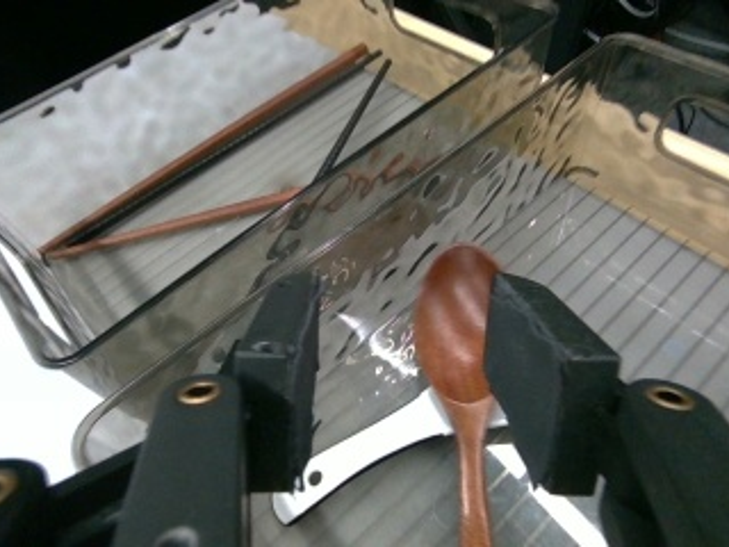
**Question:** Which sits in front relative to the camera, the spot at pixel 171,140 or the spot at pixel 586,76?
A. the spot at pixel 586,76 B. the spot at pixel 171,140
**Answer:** A. the spot at pixel 586,76

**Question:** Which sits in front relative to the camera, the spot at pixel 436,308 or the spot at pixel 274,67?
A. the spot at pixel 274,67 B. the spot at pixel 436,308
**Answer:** B. the spot at pixel 436,308

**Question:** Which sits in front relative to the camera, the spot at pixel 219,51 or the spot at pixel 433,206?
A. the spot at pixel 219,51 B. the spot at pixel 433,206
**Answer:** B. the spot at pixel 433,206

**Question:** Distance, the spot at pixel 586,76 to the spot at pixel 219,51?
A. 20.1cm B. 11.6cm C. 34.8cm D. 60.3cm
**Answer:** A. 20.1cm

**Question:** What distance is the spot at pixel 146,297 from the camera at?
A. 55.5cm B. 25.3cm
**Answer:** B. 25.3cm

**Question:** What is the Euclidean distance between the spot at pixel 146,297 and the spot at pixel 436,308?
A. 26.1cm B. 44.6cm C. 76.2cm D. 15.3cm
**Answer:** D. 15.3cm

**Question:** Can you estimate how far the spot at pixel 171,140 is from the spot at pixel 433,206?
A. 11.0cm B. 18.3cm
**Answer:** B. 18.3cm

